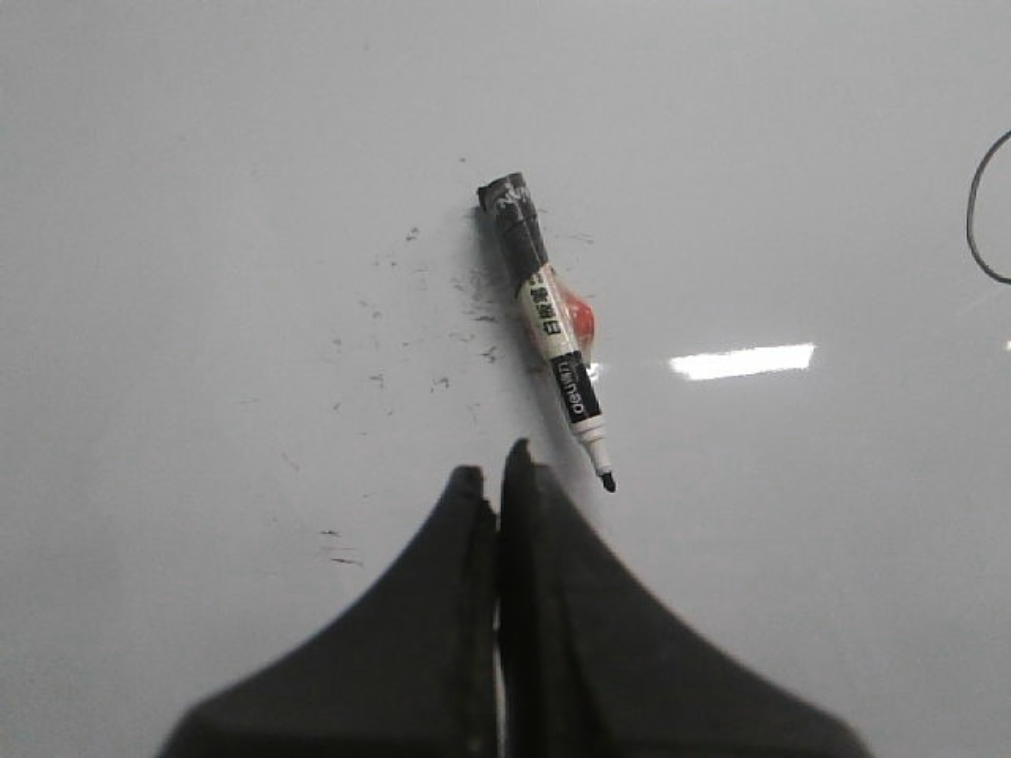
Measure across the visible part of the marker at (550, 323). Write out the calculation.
True size ≈ 13.8 cm
Edge pixels: (497, 179), (612, 490)
Size in the image = √((612 - 497)² + (490 - 179)²) = 332 px
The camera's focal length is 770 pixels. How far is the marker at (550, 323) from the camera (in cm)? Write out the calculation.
Depth = focal length · true size / size in the image = 770 · 13.8 / 332 = 32.0 cm
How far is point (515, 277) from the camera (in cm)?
32.4
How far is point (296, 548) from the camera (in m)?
0.335
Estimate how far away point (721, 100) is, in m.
0.357
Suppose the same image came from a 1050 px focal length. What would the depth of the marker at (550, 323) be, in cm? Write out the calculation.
Depth = focal length · true size / size in the image = 1050 · 13.8 / 332 = 43.6 cm
